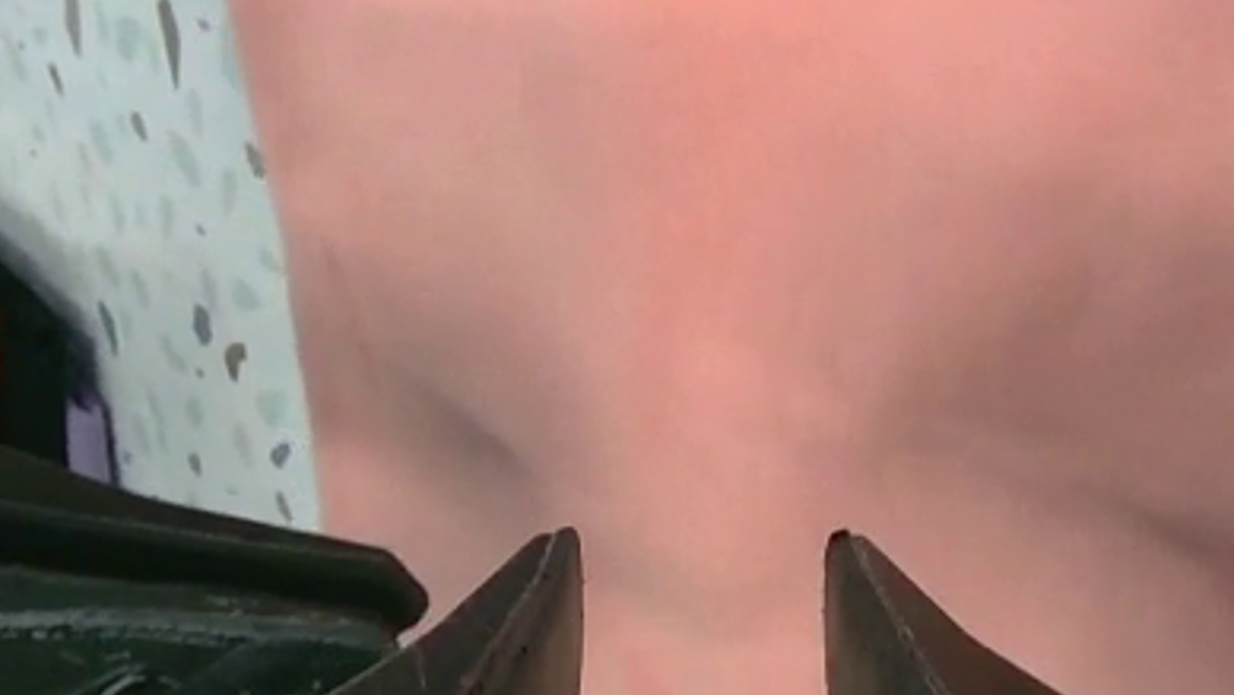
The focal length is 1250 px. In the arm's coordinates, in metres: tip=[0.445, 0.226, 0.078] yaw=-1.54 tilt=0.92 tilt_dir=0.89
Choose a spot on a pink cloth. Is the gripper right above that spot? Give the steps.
Pink cloth: pixel (845, 77)
Spot straight below the gripper: (917, 468)
Gap right in the image ≈ -0.011 m
Gap up in the image ≈ 0.054 m
Image right, in the arm's axes = (cos(yaw), sin(yaw)) = (cos(-1.54), sin(-1.54)) = (0.031, -1.000)
Image up, in the arm's axes = (-sin(yaw), cos(yaw)) = (1.000, 0.031)
Move = gap right * image right + gap up * image up = -0.011 * (0.031, -1.000) + 0.054 * (1.000, 0.031) = (0.054, 0.013) m
Target = tip + move = (0.445, 0.226) + (0.054, 0.013) = (0.499, 0.239) m
Length of the move = sqrt(0.054^2 + 0.013^2) = 0.056 m
Lined up (within 0.02 m)? 0.056 >= 0.02, so no
